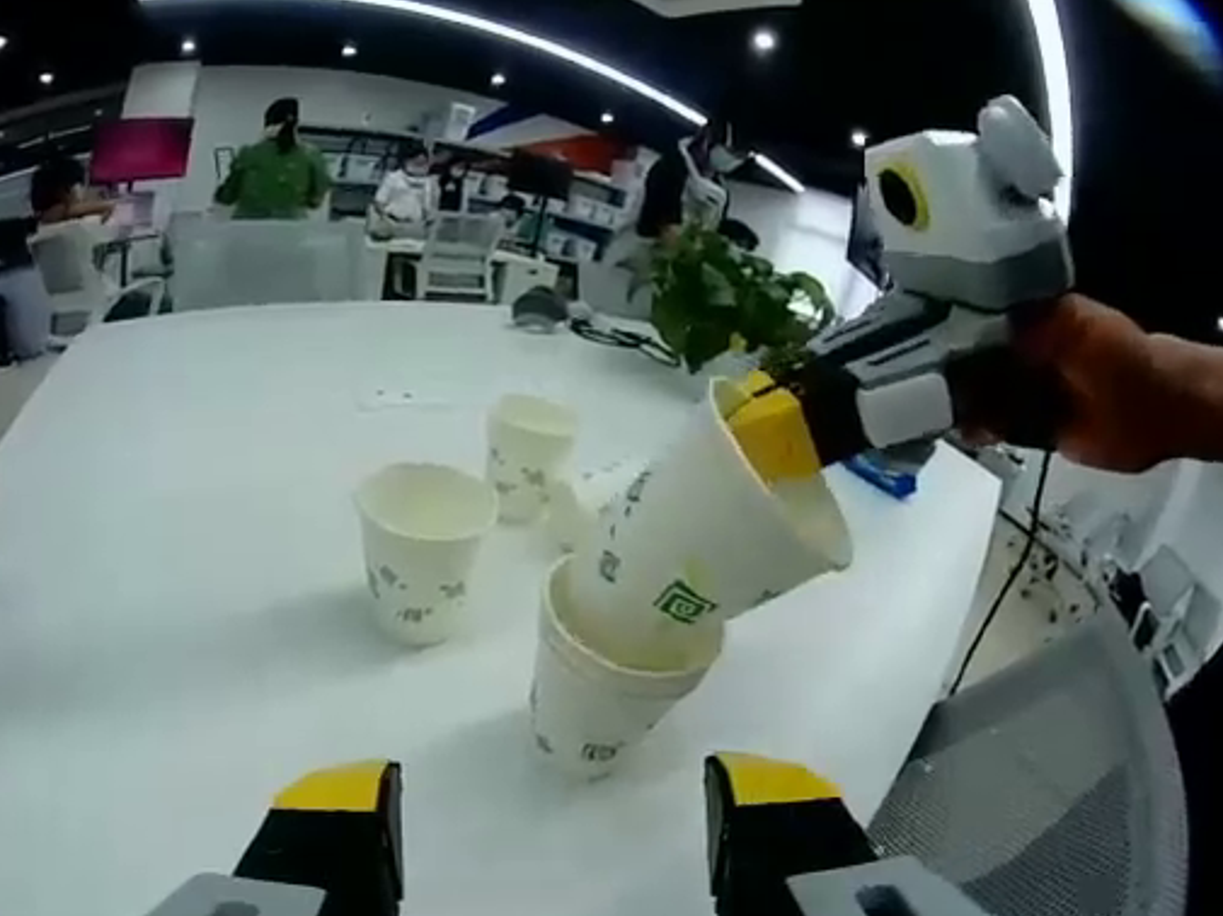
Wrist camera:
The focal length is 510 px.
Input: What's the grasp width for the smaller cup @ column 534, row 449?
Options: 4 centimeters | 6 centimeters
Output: 6 centimeters
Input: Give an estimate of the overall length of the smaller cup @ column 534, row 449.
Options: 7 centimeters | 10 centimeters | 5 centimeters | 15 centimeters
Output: 10 centimeters
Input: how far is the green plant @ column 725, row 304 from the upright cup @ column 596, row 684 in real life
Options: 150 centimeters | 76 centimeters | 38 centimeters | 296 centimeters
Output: 76 centimeters
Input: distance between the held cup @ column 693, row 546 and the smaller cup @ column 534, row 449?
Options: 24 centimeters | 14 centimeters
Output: 24 centimeters
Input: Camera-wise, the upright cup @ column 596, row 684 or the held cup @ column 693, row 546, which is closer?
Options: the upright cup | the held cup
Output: the held cup
